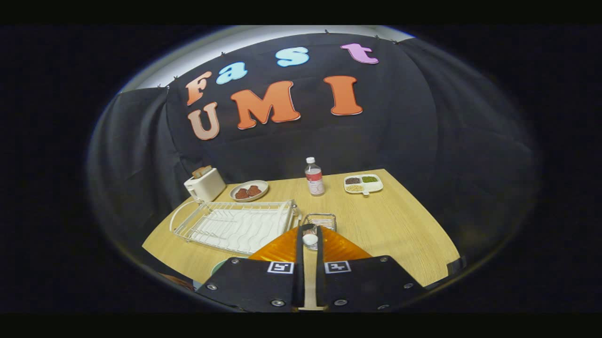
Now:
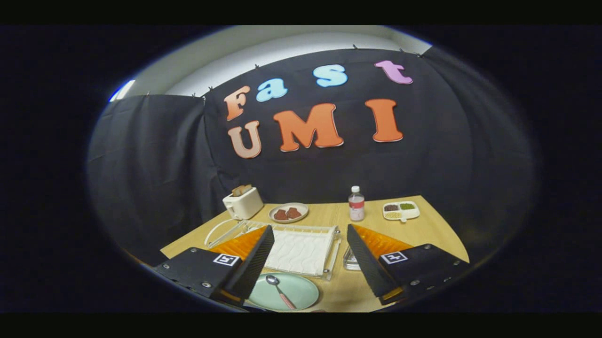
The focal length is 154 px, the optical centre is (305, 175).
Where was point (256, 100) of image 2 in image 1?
[216, 83]
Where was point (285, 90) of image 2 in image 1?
[245, 71]
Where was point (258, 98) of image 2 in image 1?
[218, 81]
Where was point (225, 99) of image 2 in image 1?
[187, 86]
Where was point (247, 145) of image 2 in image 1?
[205, 127]
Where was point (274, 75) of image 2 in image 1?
[237, 59]
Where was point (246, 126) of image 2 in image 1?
[205, 108]
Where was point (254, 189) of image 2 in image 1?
[214, 170]
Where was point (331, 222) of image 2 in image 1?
[291, 197]
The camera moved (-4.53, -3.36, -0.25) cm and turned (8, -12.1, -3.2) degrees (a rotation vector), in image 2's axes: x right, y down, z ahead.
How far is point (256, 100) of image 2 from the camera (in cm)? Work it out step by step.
In image 1: (216, 83)
Lens distortion: too large to triangulate
Estimated depth ~ 79.4 cm
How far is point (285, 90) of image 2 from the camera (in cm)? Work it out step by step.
In image 1: (245, 71)
Lens distortion: too large to triangulate
Estimated depth ~ 71.6 cm
